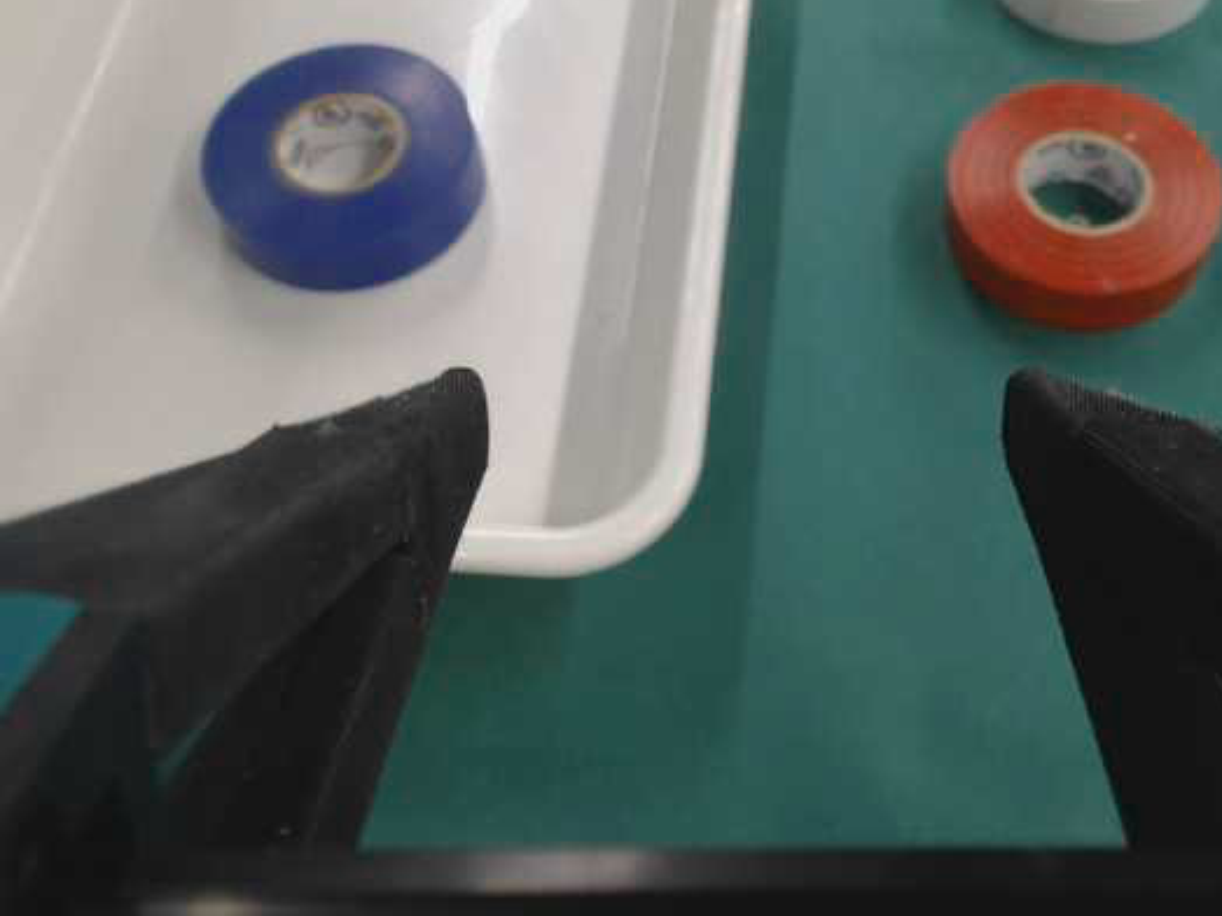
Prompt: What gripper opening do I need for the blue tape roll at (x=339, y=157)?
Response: around 7.2 centimeters

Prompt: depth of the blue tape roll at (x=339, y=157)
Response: around 42.3 centimeters

